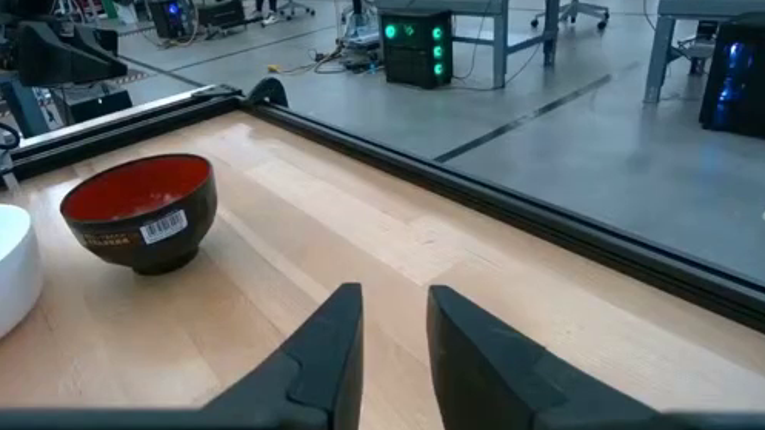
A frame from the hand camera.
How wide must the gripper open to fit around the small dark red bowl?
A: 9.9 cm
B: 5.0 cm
A
